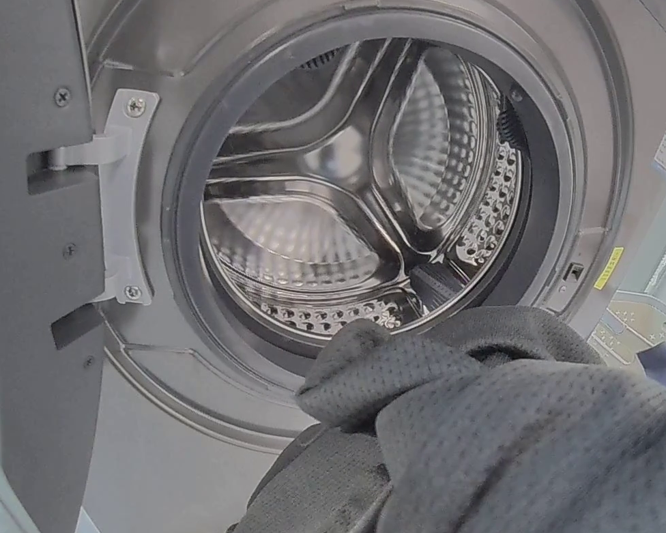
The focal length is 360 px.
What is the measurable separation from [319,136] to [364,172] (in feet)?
0.279

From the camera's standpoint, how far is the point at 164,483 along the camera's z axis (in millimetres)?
320

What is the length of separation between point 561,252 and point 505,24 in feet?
0.690

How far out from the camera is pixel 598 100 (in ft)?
0.711

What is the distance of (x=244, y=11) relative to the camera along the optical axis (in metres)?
0.170

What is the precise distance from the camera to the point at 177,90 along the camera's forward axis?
7.26 inches

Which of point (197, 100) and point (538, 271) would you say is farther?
point (538, 271)

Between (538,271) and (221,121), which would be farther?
(538,271)

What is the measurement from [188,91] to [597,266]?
388 millimetres

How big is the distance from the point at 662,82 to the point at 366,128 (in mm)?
372

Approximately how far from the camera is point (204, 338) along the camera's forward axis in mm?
260

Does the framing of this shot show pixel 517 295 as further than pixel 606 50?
Yes

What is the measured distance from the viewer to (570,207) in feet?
0.857

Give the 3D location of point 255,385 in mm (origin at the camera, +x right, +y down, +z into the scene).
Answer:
(-66, 95, 290)

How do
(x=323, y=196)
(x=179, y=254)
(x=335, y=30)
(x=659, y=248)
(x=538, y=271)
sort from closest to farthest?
(x=335, y=30)
(x=179, y=254)
(x=538, y=271)
(x=323, y=196)
(x=659, y=248)

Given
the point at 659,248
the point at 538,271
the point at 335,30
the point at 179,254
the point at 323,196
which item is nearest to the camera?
the point at 335,30

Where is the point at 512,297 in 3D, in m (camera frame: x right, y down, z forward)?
(0.176, 0.032, 0.320)

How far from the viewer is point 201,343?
0.262 m

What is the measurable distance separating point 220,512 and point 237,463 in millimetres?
105

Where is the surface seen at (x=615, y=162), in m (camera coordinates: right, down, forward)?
(0.253, -0.102, 0.249)

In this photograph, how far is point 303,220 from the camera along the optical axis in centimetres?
55.0

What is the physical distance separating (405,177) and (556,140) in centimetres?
32.8

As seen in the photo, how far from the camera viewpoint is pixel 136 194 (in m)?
0.206
